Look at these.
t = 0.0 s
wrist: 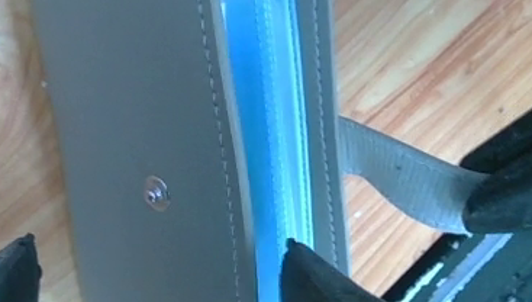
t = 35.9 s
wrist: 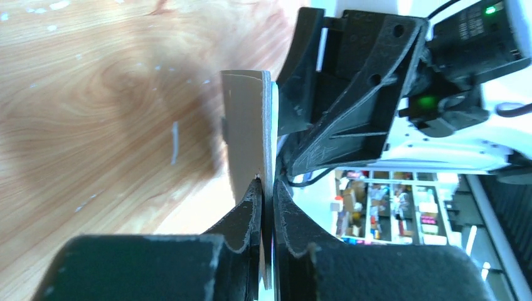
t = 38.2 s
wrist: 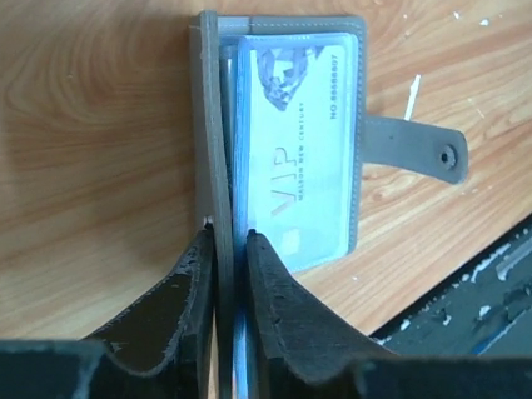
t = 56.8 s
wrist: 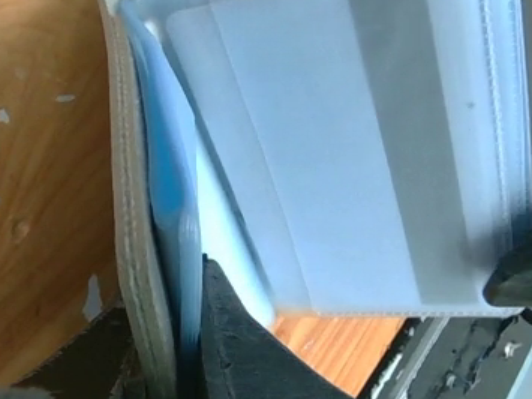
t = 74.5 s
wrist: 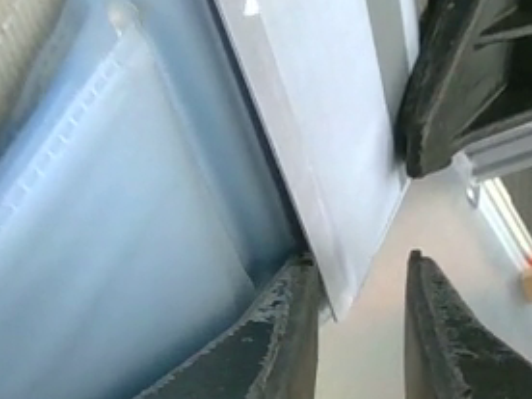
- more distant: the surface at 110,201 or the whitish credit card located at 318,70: The whitish credit card located at 318,70.
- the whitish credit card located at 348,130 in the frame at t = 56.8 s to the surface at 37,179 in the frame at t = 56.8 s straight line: 6 centimetres.
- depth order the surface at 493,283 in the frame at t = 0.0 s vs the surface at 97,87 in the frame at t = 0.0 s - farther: The surface at 493,283 in the frame at t = 0.0 s.
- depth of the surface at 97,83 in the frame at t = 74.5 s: 9 centimetres.
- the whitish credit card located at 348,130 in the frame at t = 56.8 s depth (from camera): 13 centimetres.
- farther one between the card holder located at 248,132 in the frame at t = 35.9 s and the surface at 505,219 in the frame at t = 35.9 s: The surface at 505,219 in the frame at t = 35.9 s.
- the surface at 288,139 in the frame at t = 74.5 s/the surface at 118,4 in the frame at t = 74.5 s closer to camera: The surface at 118,4 in the frame at t = 74.5 s.
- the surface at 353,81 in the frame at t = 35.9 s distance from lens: 18 centimetres.
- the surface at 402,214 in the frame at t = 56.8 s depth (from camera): 14 centimetres.
